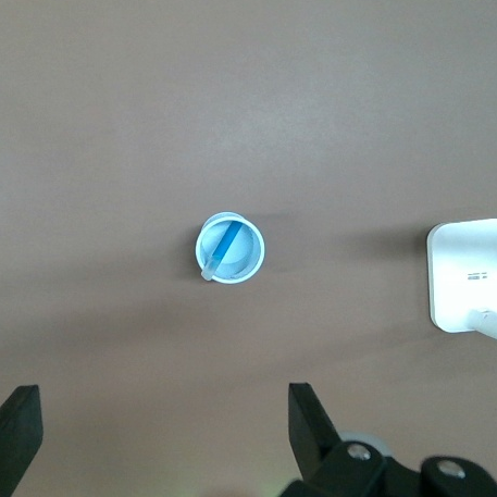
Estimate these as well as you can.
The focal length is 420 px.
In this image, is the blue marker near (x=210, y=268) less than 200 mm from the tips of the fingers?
Nope.
